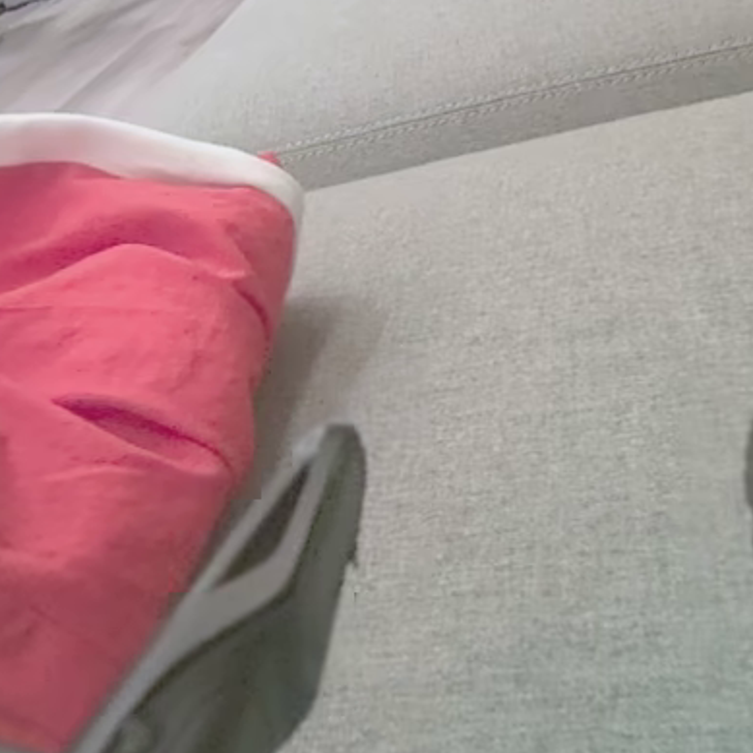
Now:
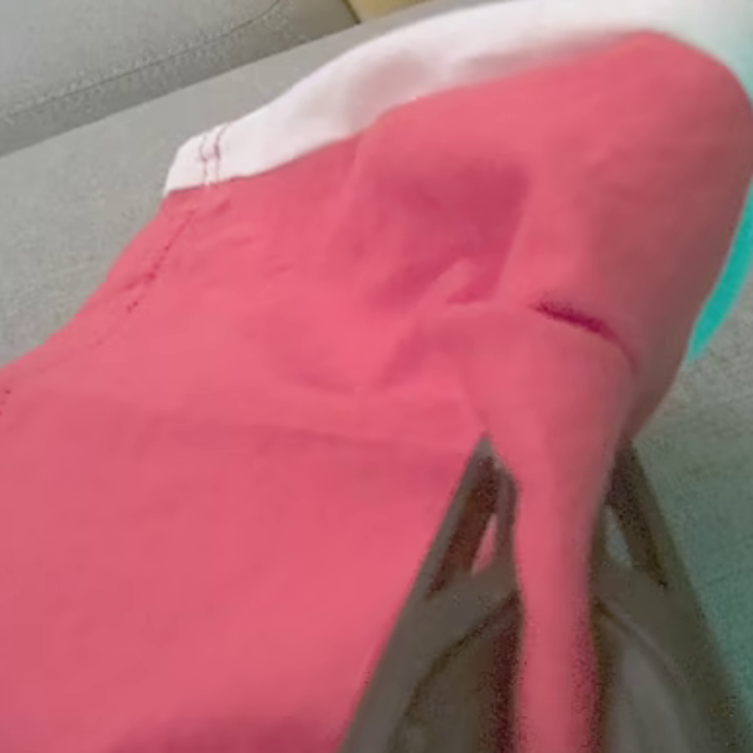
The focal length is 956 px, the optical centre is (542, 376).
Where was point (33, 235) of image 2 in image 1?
[738, 212]
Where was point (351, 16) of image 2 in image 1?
out of view
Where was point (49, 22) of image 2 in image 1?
out of view
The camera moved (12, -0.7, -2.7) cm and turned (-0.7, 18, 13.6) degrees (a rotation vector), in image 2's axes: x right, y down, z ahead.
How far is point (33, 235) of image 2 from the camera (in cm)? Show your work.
Same point in image 1: (738, 212)
Lens distortion: small
With the camera's turn undone = (738, 212) rotated by (0.7, -18, -13.6) degrees = (392, 196)
Disparity in x = 392 - 33 = 359 px
Pixels from centre = 392 - 542 = -150 px
Depth = (focal length × move right - pixels from centre × move ahead) / disparity = (956 × 12 - (-150) × (-2.7)) / 359 = (11472 - 405) / 359 = 11067 / 359 = 30.8 cm
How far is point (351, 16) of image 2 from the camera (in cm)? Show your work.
Same point in image 1: out of view, so can't triangulate
Estimated depth ≈ 63.9 cm
